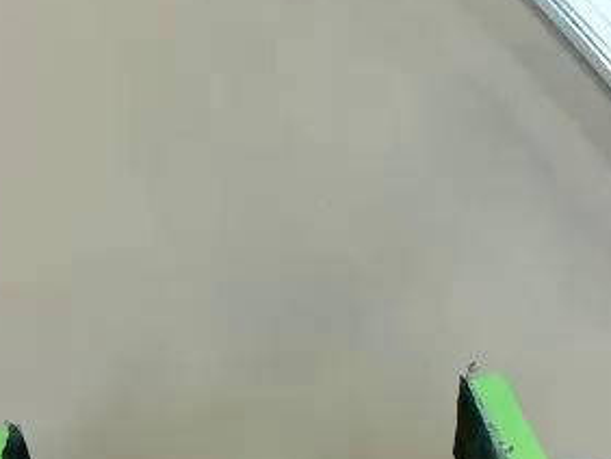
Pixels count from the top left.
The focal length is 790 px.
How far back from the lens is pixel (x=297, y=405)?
roughly 24.6 centimeters
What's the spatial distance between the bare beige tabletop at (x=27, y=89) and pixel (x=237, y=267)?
roughly 9.6 centimeters
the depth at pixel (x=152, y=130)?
roughly 25.3 centimeters
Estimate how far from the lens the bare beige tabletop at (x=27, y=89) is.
roughly 25.6 centimeters
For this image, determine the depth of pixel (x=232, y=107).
roughly 25.2 centimeters
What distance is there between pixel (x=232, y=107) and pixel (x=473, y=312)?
roughly 10.2 centimeters
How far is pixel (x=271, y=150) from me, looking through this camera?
roughly 25.1 centimeters
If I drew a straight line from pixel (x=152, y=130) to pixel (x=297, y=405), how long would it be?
roughly 10.1 centimeters
